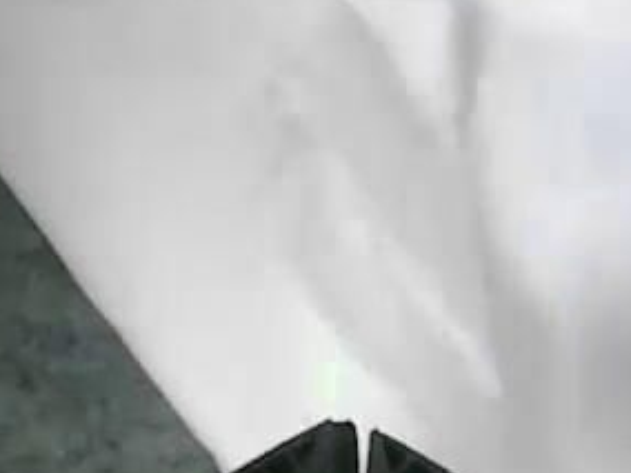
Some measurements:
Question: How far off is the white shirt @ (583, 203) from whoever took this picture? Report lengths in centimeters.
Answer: Its depth is about 18.1 centimeters.

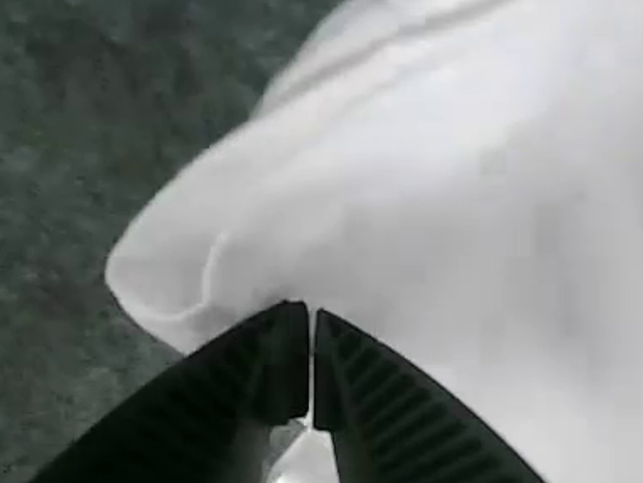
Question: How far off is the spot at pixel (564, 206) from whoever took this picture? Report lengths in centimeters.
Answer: Its depth is about 13.7 centimeters.

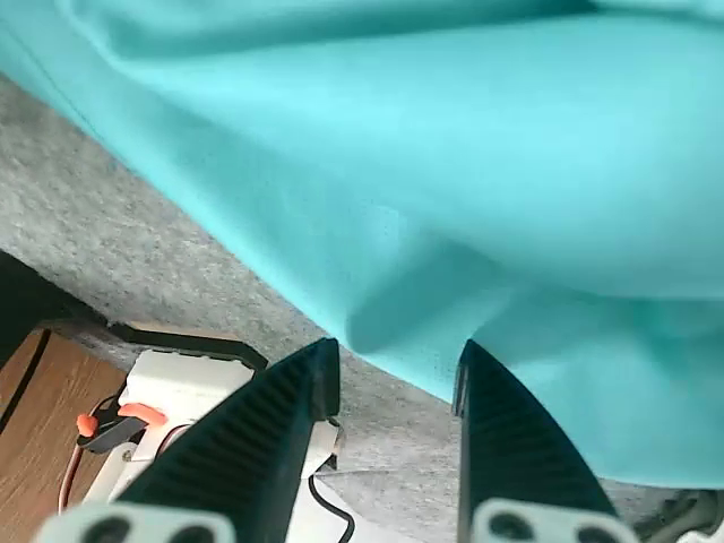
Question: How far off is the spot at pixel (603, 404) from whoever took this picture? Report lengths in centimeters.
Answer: Its depth is about 13.6 centimeters.

